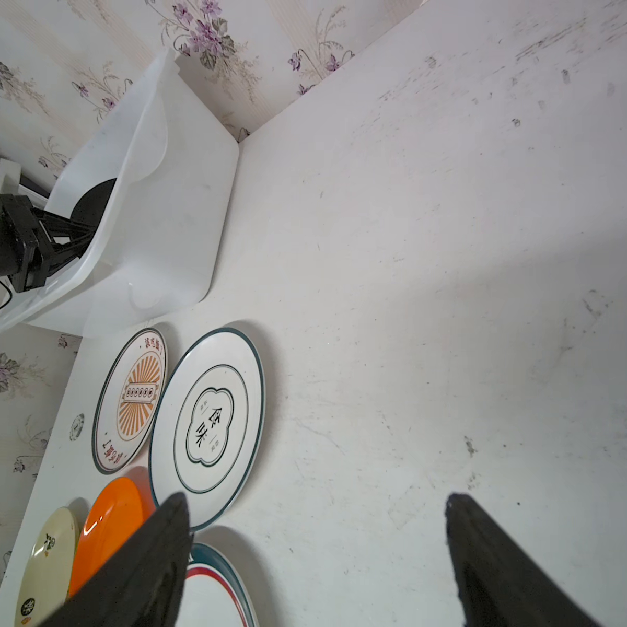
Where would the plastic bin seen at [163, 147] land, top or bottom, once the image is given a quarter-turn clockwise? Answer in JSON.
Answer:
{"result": "top"}
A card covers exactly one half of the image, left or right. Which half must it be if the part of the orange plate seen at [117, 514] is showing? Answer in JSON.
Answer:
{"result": "right"}
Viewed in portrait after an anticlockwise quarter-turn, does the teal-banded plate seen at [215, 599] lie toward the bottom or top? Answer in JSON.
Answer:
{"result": "bottom"}
